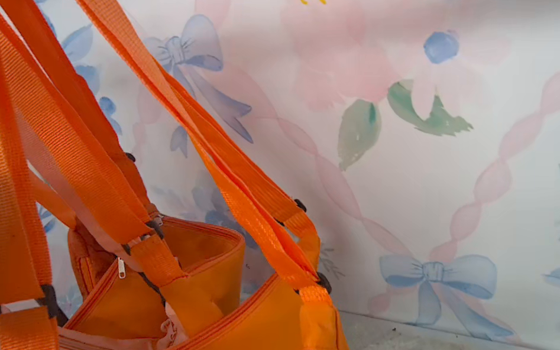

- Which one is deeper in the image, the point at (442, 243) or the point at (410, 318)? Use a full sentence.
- Of the point at (410, 318) and the point at (442, 243), the camera is farther from the point at (410, 318).
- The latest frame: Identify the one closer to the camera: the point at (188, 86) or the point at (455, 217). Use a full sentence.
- Checking the point at (188, 86) against the point at (455, 217), the one with less depth is the point at (455, 217).
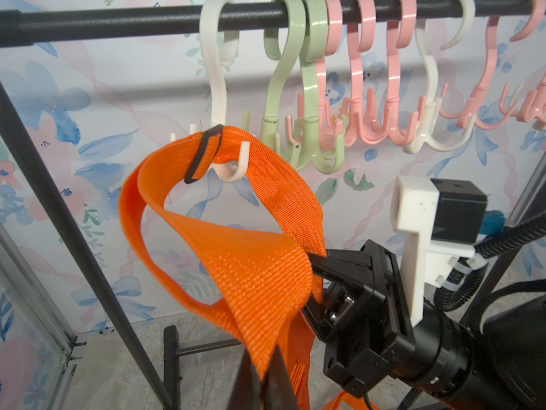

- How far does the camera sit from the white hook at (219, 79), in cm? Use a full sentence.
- By my estimate, the white hook at (219, 79) is 20.1 cm from the camera.
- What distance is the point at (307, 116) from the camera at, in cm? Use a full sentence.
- In this image, the depth of the point at (307, 116) is roughly 24.3 cm.
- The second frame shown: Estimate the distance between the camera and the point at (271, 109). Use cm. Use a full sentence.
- Relative to the camera, the point at (271, 109) sits at a depth of 23.3 cm.
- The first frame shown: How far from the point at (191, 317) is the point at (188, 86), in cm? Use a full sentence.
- The direct distance between the point at (188, 86) and the point at (191, 317) works out to 30.2 cm.
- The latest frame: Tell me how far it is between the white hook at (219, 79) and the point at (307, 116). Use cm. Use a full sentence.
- A string stretched from the white hook at (219, 79) to the point at (307, 116) would measure 8.4 cm.
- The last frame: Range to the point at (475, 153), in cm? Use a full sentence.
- In camera coordinates, the point at (475, 153) has a depth of 63.9 cm.
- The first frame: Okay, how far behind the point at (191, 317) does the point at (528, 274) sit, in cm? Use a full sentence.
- The point at (528, 274) is farther from the camera than the point at (191, 317) by 7.2 cm.
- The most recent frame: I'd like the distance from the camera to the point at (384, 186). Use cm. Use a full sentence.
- The estimated depth of the point at (384, 186) from the camera is 62.7 cm.
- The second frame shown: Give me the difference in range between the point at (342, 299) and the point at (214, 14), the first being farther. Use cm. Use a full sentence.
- Subtracting the depth of the point at (214, 14) from that of the point at (342, 299) gives 3.3 cm.
